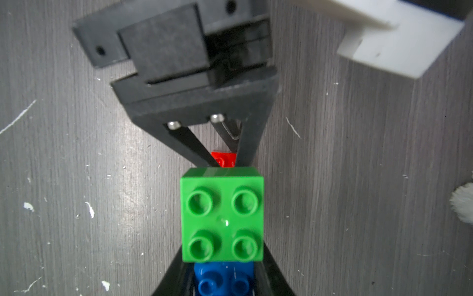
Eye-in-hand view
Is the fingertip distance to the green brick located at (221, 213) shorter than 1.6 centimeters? No
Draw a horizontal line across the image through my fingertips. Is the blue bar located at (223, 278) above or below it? The blue bar located at (223, 278) appears below the fingertips in the image.
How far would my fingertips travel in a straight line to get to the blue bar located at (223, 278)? 0.7 inches in a straight line.
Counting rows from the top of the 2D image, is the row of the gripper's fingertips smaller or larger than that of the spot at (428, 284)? The row number is smaller for the gripper's fingertips.
